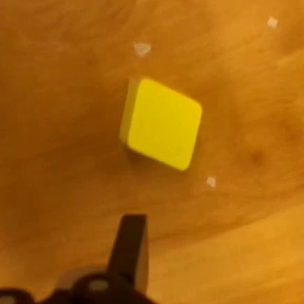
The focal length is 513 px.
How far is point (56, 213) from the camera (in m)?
0.24
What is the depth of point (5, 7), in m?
0.21
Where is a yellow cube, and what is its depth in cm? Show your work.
Location: (164, 124)
Opposite edges: (145, 156), (172, 90)
Apparent size = sqrt((172 - 145)**2 + (156 - 90)**2) = 71 px
Actual size ~ 2.9 cm
Depth = focal length * actual size / apparent size = 513 * 2.9 / 71 = 21.0 cm
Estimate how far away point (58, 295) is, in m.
0.12
